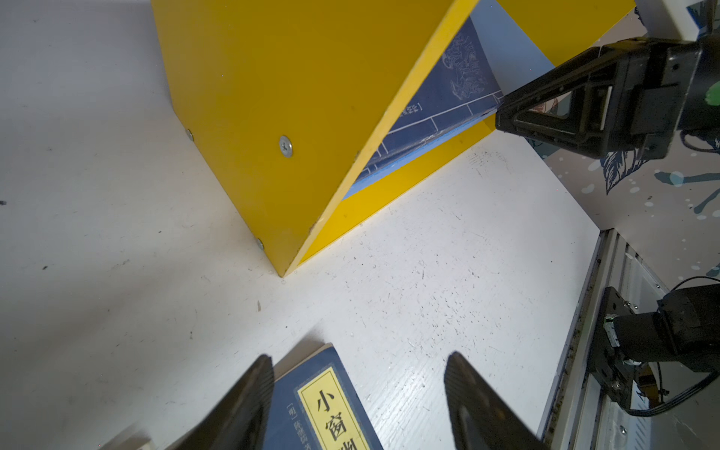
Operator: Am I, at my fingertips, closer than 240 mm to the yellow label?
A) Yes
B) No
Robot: A
